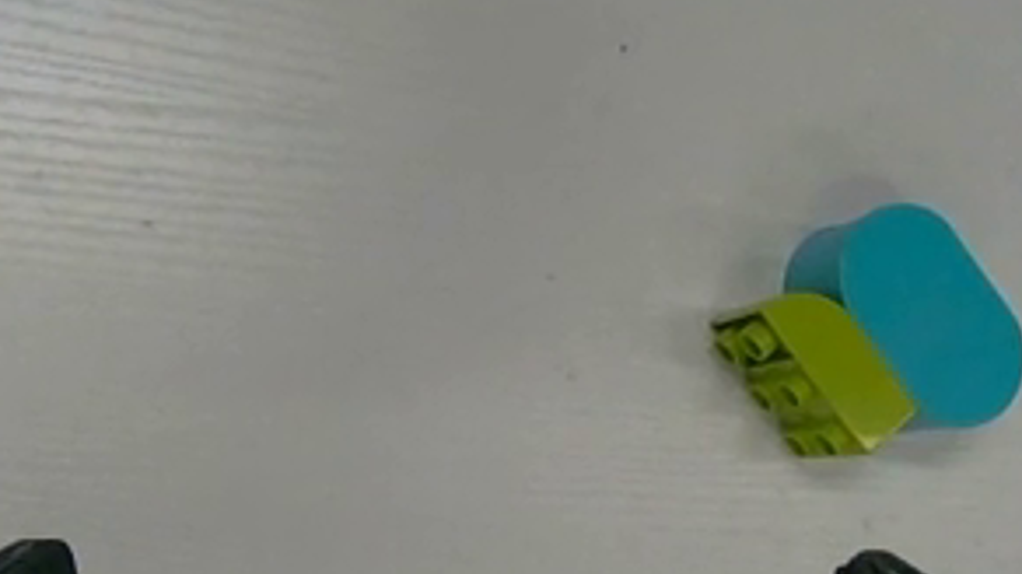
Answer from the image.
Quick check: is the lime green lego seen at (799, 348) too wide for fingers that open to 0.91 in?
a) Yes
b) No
a) Yes
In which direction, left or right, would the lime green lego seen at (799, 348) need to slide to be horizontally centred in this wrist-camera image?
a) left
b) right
a) left
